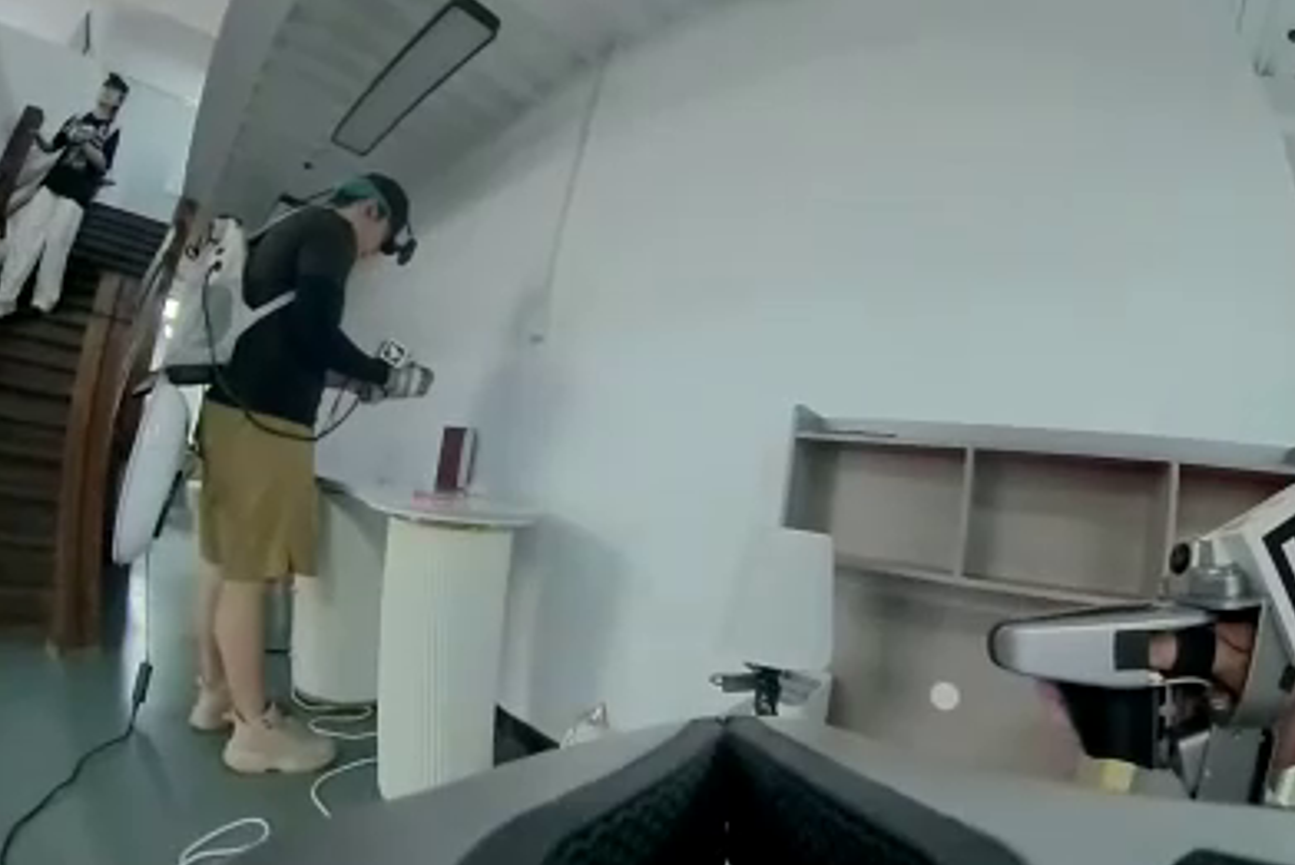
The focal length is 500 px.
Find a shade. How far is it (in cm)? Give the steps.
Pixel: (779, 624)
Opposite edges: (776, 667), (786, 531)
Size in pixels = √((786 - 776)² + (667 - 531)²) = 136 px
True size ≈ 17.7 cm
Depth = focal length × true size / size in pixels = 500 × 17.7 / 136 = 65.1 cm
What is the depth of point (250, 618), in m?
0.937
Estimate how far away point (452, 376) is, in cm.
193.9
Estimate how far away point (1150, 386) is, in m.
0.718
